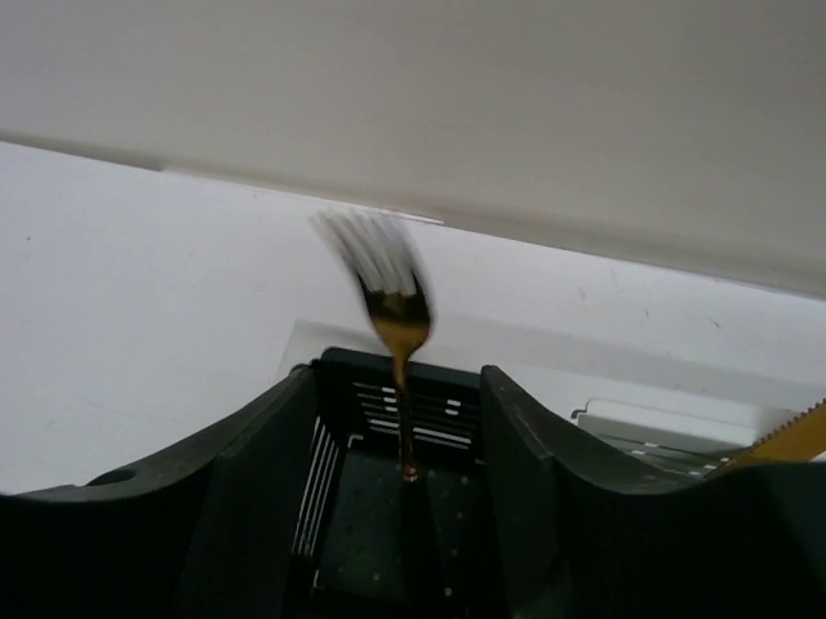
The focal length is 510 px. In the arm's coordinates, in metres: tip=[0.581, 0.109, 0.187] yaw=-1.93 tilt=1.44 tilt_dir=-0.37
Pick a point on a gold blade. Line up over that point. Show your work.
Gold blade: at (798, 441)
Spot straight below the gripper: (402, 494)
Offset right in the image ~ 0.112 m
Offset up in the image ~ -0.020 m (as if seen from straight overhead; perspective puts the point's pixel above the landing spot)
Image right, in the arm's axes = (cos(yaw), sin(yaw)) = (cos(-1.93), sin(-1.93)) = (-0.352, -0.936)
Image up, in the arm's axes = (-sin(yaw), cos(yaw)) = (0.936, -0.352)
Move = offset right * image right + offset up * image up = 0.112 * (-0.352, -0.936) + (-0.020) * (0.936, -0.352) = (-0.058, -0.098) m
New position = tip + move = (0.581, 0.109) + (-0.058, -0.098) = (0.523, 0.011) m
Distance to move = sqrt((-0.058)**2 + (-0.098)**2) = 0.114 m
Lined up to begin with (within 0.02 m)? 0.114 >= 0.02, so no
